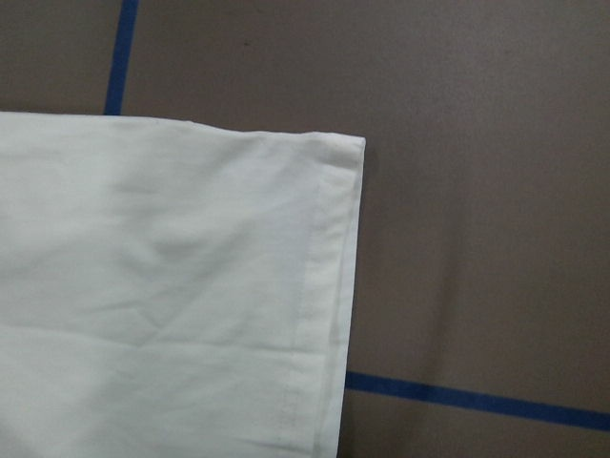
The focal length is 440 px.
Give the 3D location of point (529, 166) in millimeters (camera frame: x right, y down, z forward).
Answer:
(127, -35, 250)

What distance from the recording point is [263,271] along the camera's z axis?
0.827 ft

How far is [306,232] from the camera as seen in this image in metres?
0.253

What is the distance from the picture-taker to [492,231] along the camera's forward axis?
0.819 ft

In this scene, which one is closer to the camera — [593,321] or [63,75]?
[593,321]

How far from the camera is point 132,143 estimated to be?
0.257m

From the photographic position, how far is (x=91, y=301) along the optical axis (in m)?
0.253

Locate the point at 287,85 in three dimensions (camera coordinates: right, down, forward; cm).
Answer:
(-1.1, -8.3, 25.9)

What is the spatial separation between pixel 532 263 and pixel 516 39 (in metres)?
0.129

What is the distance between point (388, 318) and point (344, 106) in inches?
4.90

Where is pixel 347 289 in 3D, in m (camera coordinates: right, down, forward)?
(0.023, 0.035, 0.251)

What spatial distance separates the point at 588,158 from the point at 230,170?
0.204 metres

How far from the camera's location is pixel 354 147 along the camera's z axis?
0.253 m

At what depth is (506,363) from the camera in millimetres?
246

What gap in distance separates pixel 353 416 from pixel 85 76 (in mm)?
254

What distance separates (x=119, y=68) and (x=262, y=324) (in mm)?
175

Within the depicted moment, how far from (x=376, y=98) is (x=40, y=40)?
206 mm

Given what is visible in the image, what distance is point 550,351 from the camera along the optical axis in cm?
24.5

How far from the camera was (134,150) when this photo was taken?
257 millimetres
